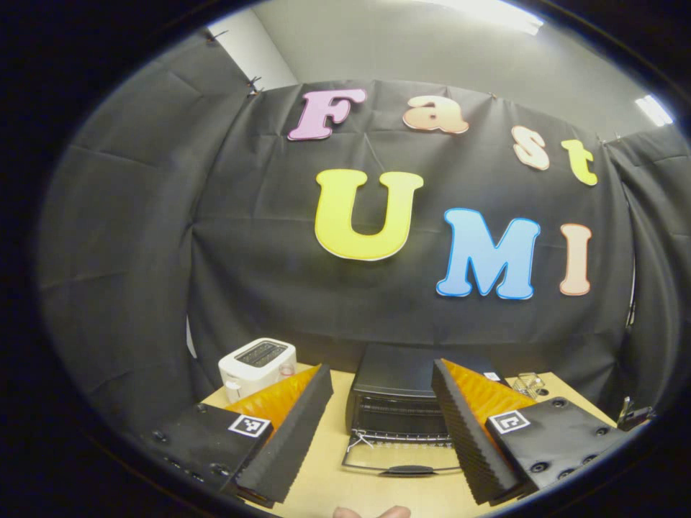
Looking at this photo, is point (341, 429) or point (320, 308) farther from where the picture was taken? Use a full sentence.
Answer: Of the pair point (341, 429) and point (320, 308), the one farther out is point (320, 308).
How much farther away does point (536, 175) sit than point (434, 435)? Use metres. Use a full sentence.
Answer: Taking point (434, 435) as the reference, point (536, 175) is farther away by 0.233 metres.
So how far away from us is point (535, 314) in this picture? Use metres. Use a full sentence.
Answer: From the lens, point (535, 314) is about 0.593 metres away.
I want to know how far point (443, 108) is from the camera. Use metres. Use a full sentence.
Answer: Point (443, 108) appears at a camera distance of 0.680 metres.
